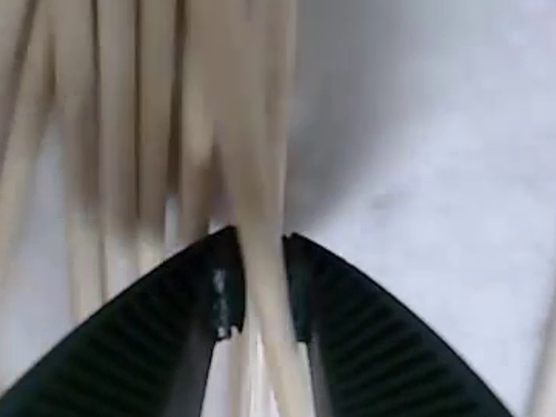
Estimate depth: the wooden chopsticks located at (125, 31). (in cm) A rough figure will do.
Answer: 11 cm
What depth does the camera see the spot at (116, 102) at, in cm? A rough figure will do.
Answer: 11 cm
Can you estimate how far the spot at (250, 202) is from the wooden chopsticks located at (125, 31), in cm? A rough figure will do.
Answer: 3 cm
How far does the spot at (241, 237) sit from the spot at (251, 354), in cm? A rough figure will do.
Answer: 3 cm
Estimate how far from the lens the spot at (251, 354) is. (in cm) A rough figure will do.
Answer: 14 cm
